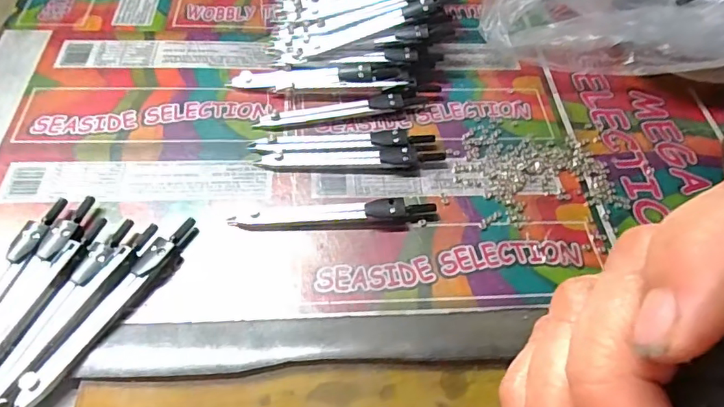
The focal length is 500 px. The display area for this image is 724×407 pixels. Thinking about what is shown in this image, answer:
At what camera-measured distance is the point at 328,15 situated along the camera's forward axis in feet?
1.158

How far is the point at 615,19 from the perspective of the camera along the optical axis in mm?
366

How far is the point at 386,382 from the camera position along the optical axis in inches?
9.21

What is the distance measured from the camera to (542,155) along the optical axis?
32.0 cm

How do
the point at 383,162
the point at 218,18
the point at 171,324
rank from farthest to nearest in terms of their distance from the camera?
the point at 218,18 → the point at 383,162 → the point at 171,324

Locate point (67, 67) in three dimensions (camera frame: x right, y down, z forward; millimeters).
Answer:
(-204, -94, 343)

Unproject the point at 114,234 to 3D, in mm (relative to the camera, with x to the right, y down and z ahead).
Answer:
(-132, 16, 264)

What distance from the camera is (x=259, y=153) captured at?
0.308 metres

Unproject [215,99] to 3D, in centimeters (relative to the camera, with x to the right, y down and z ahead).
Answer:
(-9.9, -7.0, 33.6)

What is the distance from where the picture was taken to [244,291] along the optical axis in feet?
0.850

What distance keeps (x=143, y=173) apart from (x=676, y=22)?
0.382 meters

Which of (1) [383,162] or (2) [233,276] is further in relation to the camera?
(1) [383,162]

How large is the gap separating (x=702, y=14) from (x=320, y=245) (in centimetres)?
32.9

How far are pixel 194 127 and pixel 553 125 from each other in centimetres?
23.9

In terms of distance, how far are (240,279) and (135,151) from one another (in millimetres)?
113

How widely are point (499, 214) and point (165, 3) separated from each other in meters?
0.304

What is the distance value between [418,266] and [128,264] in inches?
5.97

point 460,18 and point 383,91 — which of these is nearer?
point 383,91

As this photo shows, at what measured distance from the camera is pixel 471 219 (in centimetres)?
29.1

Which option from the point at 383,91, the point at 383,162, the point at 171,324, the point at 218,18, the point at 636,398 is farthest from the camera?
the point at 218,18

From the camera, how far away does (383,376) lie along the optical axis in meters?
0.235

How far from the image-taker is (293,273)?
266mm

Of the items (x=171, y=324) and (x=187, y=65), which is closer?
(x=171, y=324)
